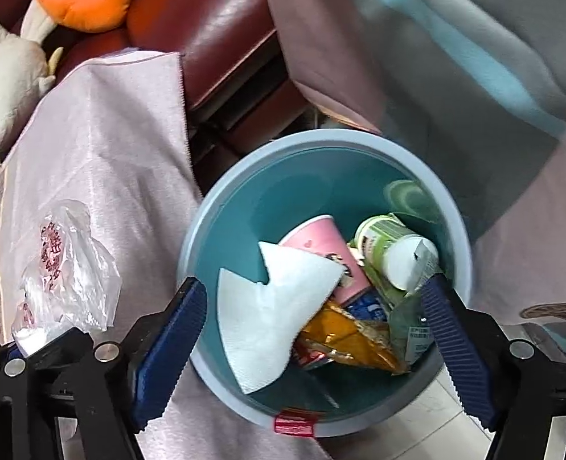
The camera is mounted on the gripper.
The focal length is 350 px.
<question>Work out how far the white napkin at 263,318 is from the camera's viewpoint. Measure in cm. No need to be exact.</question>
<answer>29</answer>
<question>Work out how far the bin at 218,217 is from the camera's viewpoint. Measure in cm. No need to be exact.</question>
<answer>32</answer>
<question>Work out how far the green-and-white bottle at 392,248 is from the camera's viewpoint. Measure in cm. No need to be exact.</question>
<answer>29</answer>
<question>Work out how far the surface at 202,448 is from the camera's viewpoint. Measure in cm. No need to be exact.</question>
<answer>21</answer>
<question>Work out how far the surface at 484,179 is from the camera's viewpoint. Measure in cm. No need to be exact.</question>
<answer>18</answer>
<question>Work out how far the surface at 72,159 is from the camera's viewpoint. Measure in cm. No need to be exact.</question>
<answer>34</answer>
